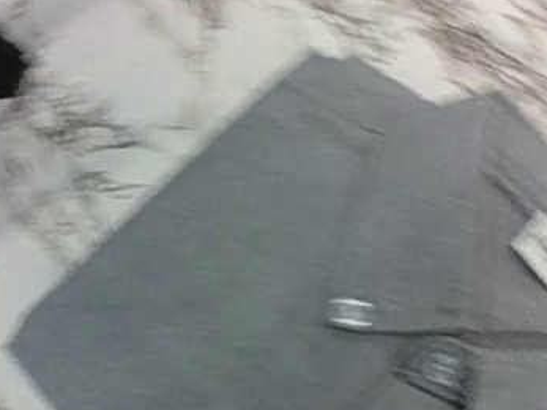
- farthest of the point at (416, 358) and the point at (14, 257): the point at (14, 257)
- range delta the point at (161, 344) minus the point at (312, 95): -31 millimetres
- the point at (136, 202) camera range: 253 millimetres
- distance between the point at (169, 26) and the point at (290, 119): 104 millimetres
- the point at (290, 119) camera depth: 232 millimetres
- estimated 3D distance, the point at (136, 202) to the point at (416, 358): 146 millimetres
